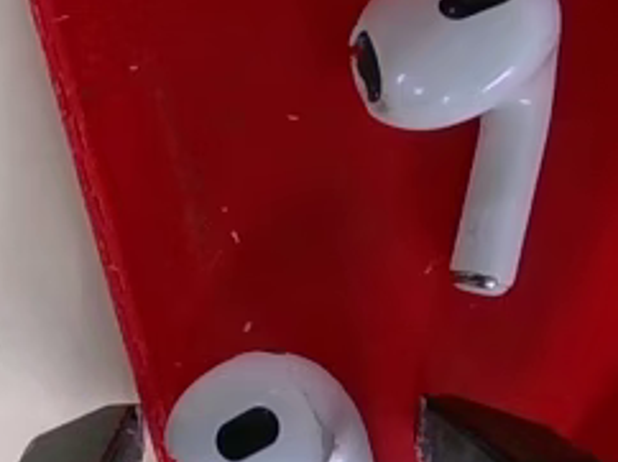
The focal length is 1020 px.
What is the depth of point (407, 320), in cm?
10.3
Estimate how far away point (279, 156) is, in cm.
9.9
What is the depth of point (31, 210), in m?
0.103
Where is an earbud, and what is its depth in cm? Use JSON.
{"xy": [458, 39], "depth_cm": 8.7}
